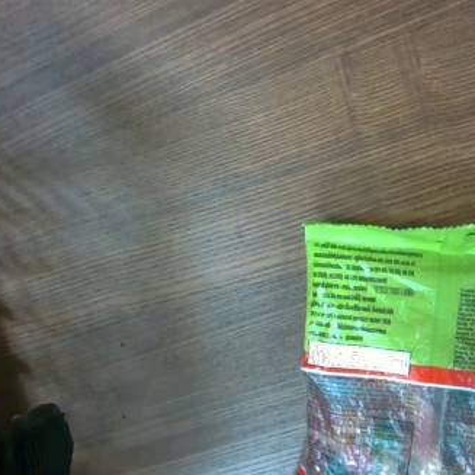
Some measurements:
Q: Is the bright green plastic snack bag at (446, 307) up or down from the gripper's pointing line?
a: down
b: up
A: a
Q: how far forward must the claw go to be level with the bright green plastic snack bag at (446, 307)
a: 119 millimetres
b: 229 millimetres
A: a
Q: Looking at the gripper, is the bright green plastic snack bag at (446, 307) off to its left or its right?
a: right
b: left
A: a
